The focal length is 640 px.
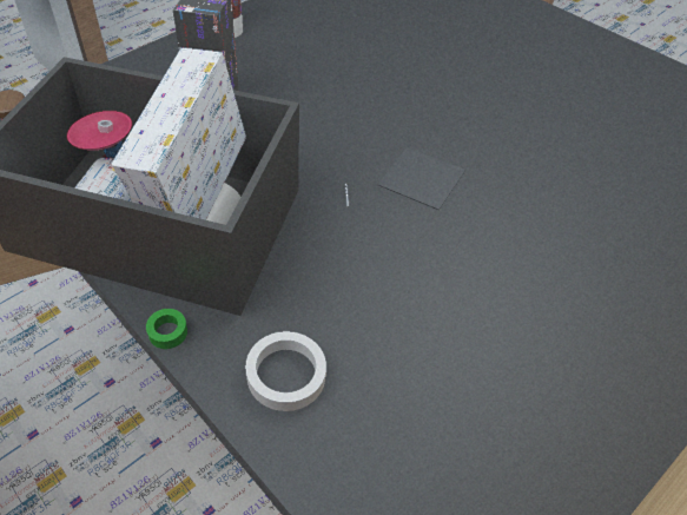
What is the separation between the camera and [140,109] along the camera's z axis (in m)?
0.974

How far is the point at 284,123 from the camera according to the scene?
0.871 meters

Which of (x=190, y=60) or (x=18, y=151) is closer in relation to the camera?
(x=190, y=60)

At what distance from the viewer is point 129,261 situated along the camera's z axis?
841mm

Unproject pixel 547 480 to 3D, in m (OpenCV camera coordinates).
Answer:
(0.230, 0.254, 0.751)

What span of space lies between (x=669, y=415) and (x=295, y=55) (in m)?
0.900

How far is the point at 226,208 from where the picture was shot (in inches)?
35.57

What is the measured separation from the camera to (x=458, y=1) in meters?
1.437

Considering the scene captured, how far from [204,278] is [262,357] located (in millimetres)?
128

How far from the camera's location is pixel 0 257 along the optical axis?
0.907m

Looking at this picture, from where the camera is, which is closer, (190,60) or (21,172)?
(190,60)

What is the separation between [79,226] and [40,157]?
0.199 metres

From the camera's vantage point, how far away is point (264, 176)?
2.683 feet

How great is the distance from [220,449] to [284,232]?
2.472 ft

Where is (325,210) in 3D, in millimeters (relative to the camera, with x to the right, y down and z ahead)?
(-30, -74, 1007)

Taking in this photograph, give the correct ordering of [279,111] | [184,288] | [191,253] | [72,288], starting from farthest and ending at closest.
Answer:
[72,288]
[279,111]
[184,288]
[191,253]

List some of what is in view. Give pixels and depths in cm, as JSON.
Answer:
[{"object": "bowl", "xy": [97, 138], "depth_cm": 90.9}, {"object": "box", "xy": [184, 138], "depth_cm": 74.7}]

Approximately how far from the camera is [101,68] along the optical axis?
93.4 cm
